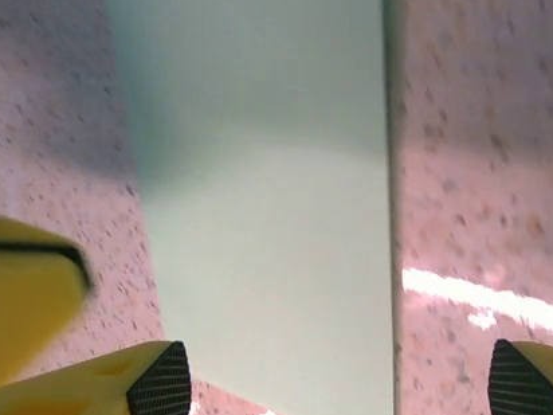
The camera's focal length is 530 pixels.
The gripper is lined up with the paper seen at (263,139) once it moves 2.1 centimeters left and 1.5 centimeters up.
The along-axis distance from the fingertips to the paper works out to 6.8 centimeters.
